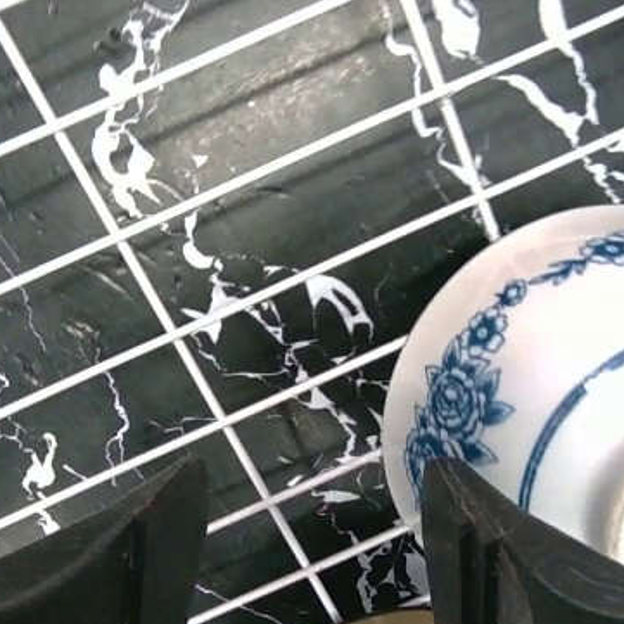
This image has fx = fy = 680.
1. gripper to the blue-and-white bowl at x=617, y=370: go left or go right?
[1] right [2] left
1
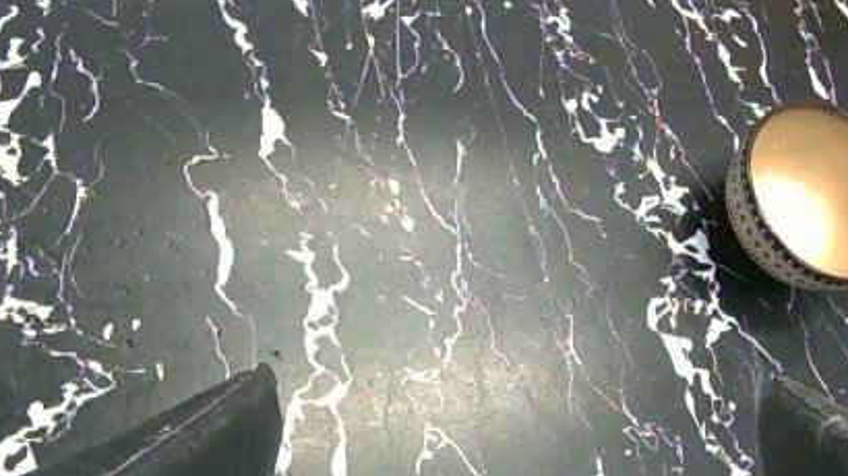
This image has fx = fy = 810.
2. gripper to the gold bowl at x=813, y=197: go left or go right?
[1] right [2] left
1
